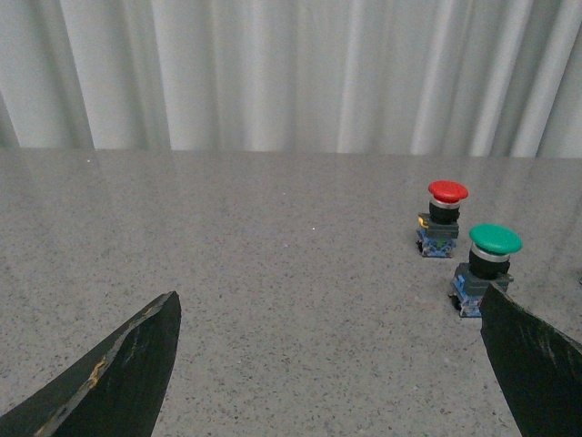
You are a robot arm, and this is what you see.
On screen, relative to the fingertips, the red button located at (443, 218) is higher.
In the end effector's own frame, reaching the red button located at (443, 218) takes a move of 5.8 inches to the right, 4.3 inches down and 9.6 inches forward.
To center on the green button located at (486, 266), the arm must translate right.
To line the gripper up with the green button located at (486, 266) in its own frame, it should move 5.7 inches to the right and 4.0 inches down.
